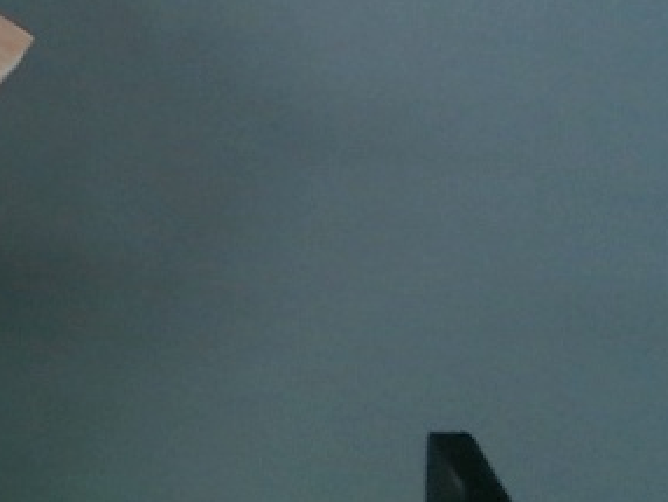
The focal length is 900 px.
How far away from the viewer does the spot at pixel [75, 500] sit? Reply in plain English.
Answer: Around 66.2 cm.
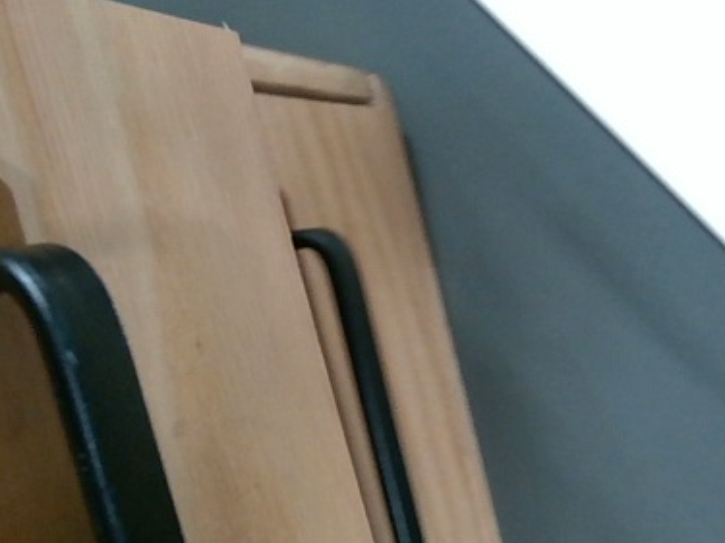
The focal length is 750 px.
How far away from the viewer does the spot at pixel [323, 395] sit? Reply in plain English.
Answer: Around 24.2 cm.
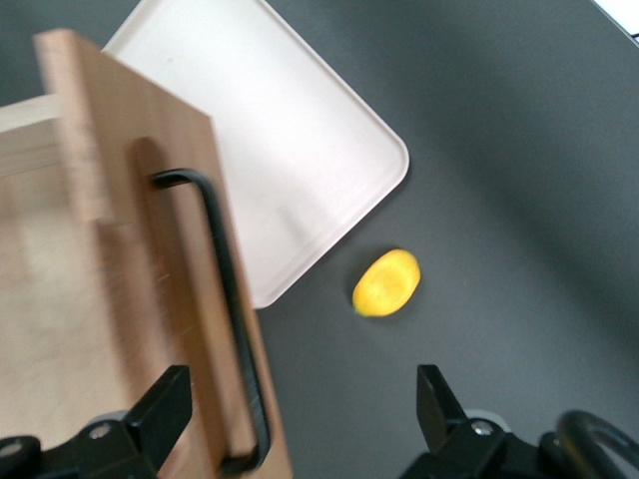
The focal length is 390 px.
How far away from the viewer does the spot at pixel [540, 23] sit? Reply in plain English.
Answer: Around 40.5 cm.
